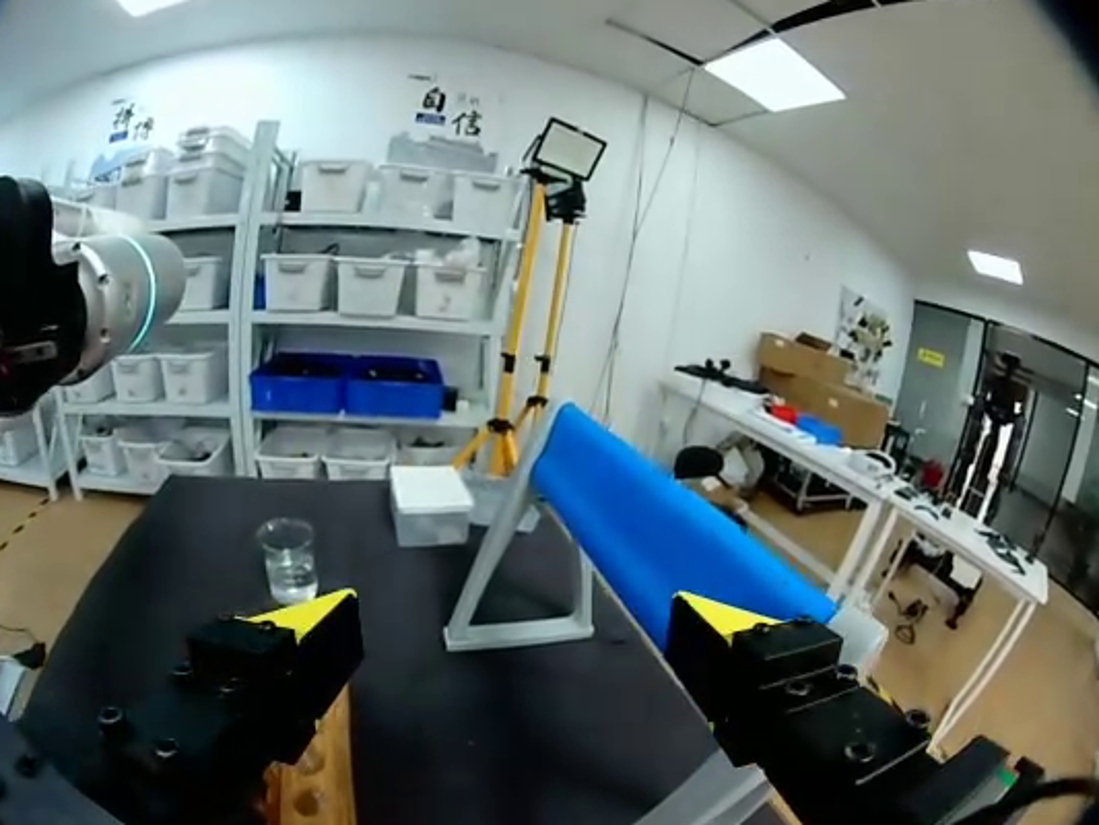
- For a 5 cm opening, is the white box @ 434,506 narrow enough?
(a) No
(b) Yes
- a
